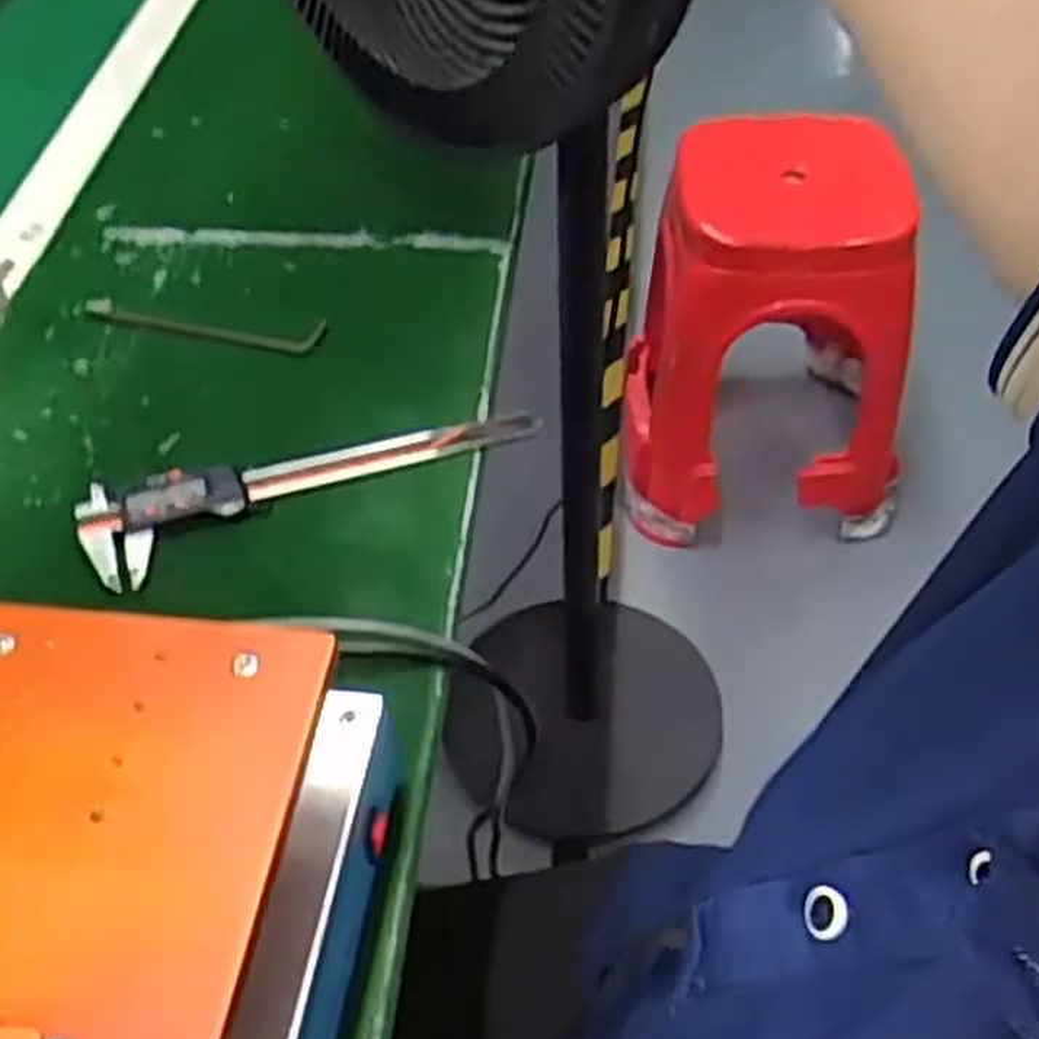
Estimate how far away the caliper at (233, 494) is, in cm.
57.5
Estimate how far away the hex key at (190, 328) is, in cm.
66.1
